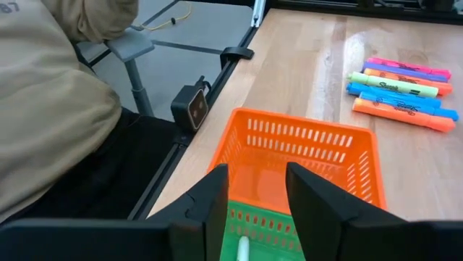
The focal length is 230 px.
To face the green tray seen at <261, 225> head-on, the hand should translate 1 centimeter to the right and 9 centimeters down.
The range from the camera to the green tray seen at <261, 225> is 21 centimeters.
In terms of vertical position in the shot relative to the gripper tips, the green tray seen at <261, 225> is further down.
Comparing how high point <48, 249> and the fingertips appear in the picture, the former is lower.
